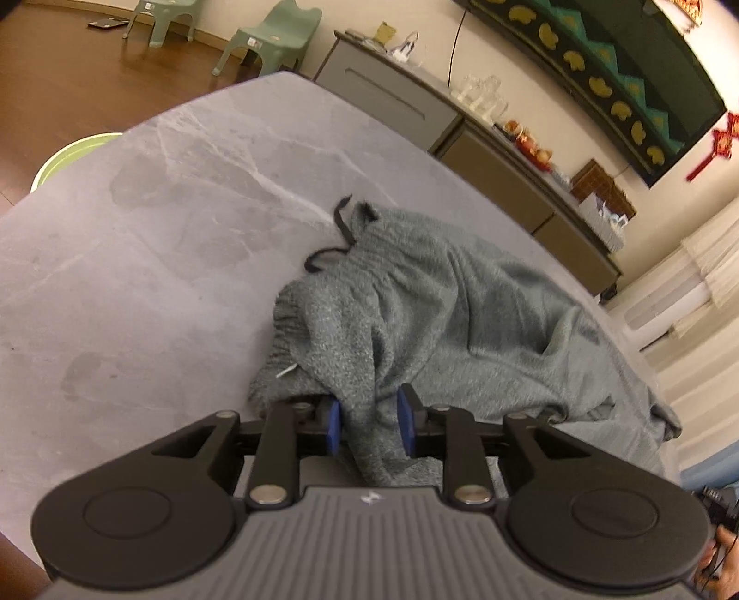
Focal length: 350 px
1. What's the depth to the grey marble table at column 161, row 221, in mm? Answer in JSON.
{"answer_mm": 220}
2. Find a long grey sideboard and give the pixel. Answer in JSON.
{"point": [462, 129]}
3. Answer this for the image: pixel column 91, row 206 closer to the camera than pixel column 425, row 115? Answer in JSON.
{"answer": true}
